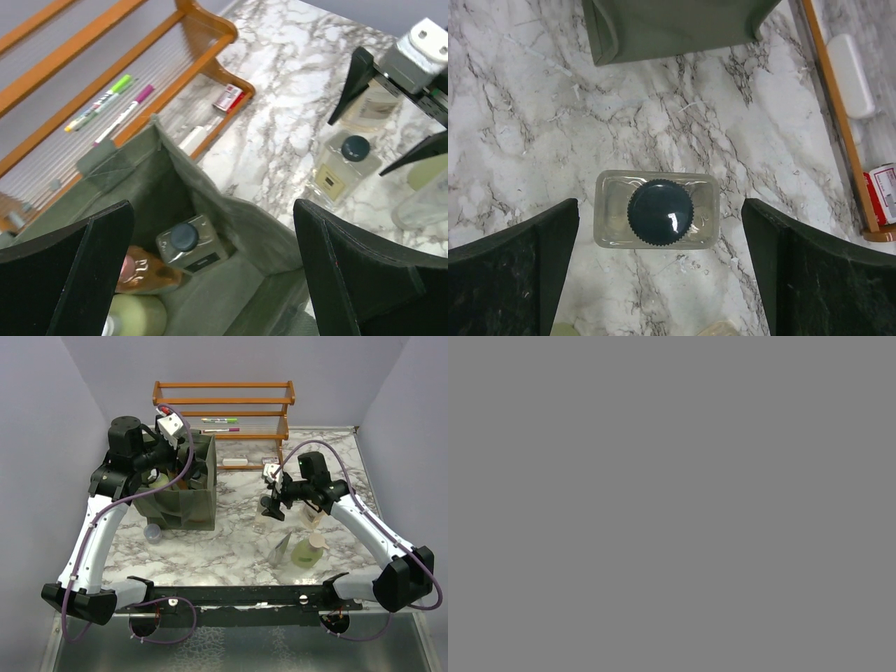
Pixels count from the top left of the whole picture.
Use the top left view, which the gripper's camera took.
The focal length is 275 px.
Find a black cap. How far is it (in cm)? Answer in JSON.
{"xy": [187, 241], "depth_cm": 33.1}
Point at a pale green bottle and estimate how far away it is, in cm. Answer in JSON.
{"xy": [137, 314], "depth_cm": 35.9}
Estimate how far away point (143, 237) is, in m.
0.373
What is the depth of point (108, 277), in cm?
11.7
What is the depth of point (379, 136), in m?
0.567
